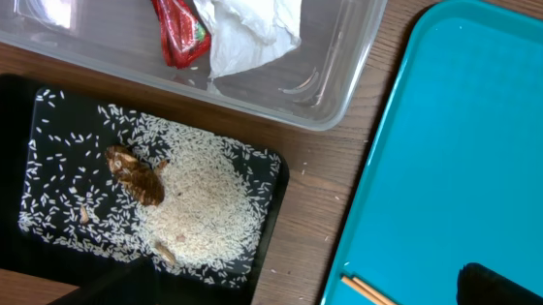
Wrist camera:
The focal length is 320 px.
To land on the black tray at column 31, row 258, should the red wrapper move up or down on screen? -> down
Which direction on screen, down or up, brings the brown scrap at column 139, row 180 to the black tray at column 31, row 258? -> down
Which horizontal direction in the frame leads the black tray at column 31, row 258 to the brown scrap? -> right
How should the white napkin at column 248, row 15 be displaced, using the camera's left/right, up/down and forward/back directions, so that it sits where the brown scrap at column 139, row 180 is? Answer in centimetres. -> left by 11, then down by 14, then forward by 4
